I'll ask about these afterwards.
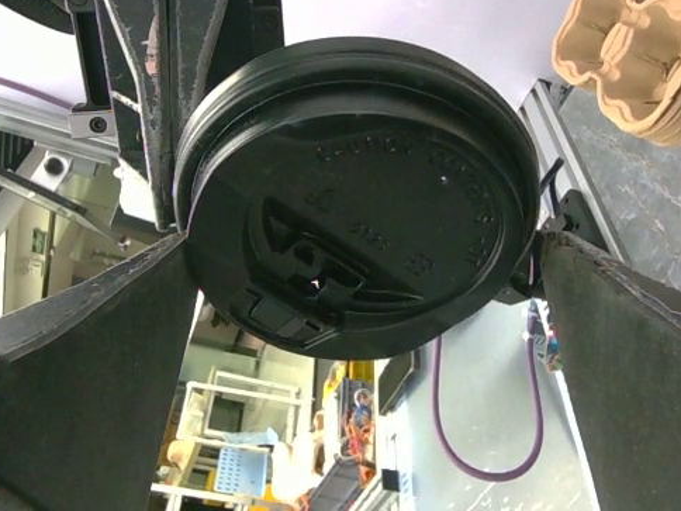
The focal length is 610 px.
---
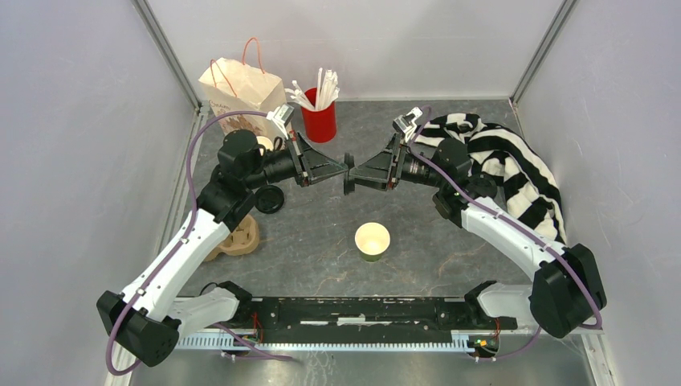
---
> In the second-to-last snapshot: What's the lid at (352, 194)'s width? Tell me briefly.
To grasp the lid at (352, 194), the gripper must open about 82 mm.
